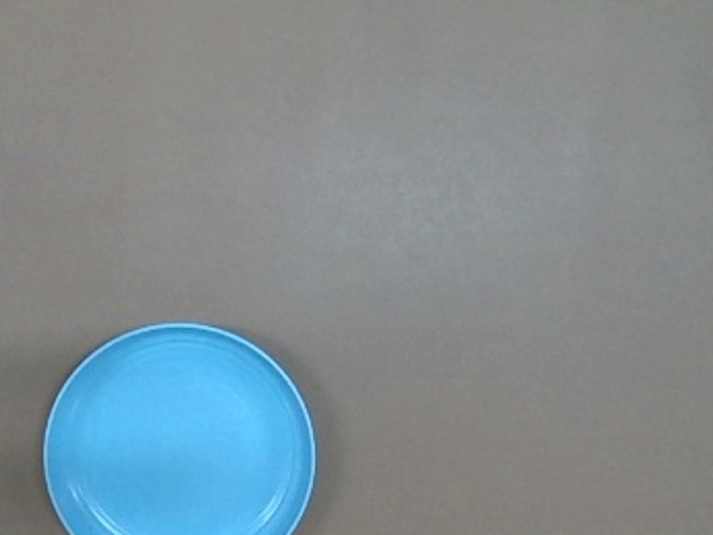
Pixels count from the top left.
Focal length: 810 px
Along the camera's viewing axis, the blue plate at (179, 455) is 0.58 m out.
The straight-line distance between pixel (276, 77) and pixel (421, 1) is 0.12 m.
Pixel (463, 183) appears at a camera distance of 0.61 m.
